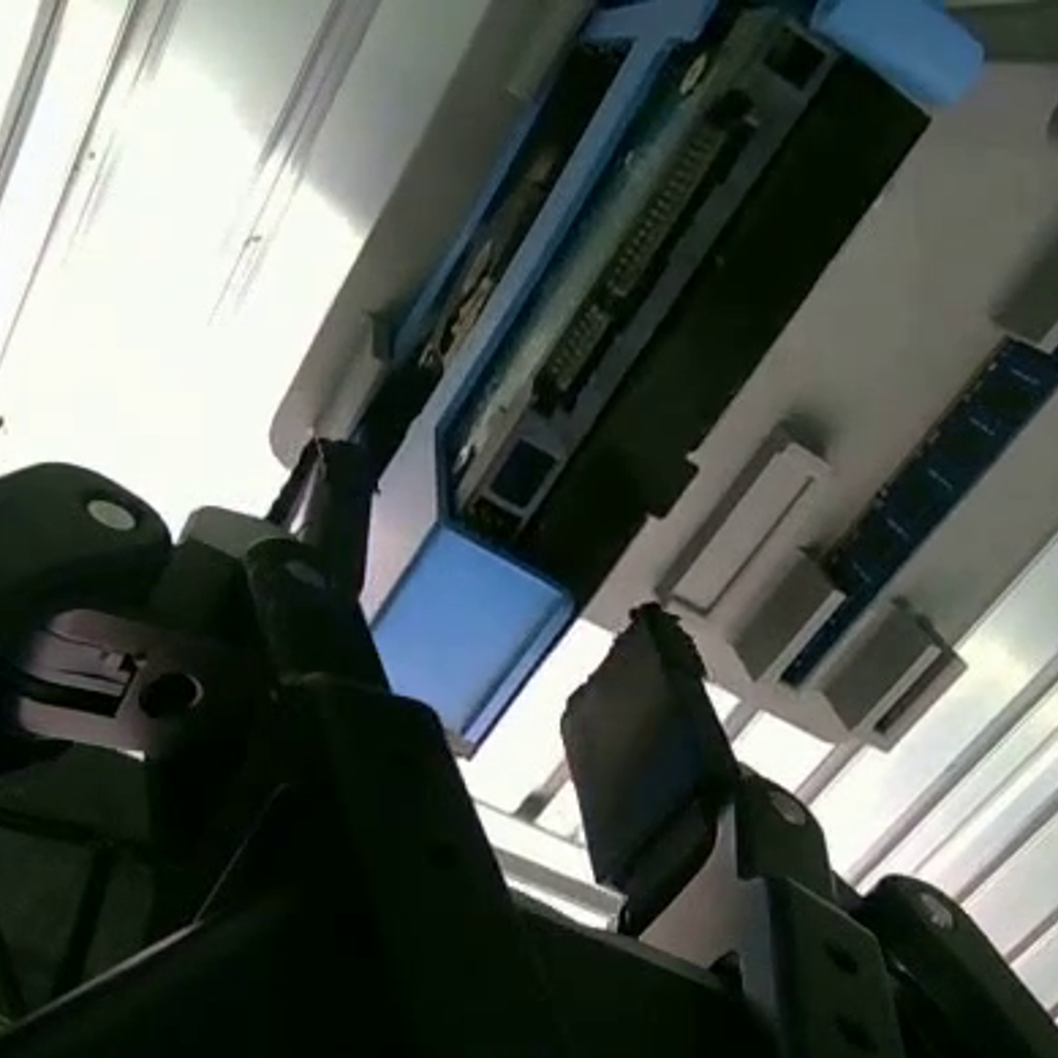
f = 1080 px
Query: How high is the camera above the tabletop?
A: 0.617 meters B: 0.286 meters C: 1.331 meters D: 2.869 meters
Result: B
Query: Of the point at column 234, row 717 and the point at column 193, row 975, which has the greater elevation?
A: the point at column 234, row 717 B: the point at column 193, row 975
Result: B
